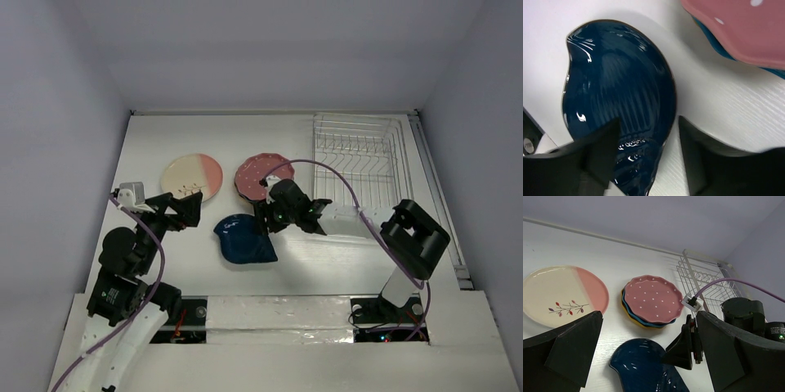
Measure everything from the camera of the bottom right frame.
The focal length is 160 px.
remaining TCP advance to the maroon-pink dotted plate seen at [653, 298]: 240 millimeters
